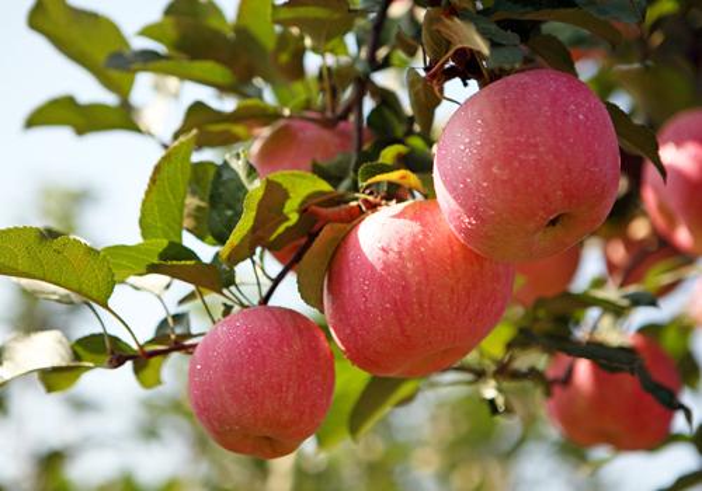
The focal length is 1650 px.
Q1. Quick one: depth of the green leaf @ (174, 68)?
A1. 90.2 cm.

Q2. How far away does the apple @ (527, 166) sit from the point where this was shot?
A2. 66.3 cm.

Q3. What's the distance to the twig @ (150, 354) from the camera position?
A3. 78.4 cm.

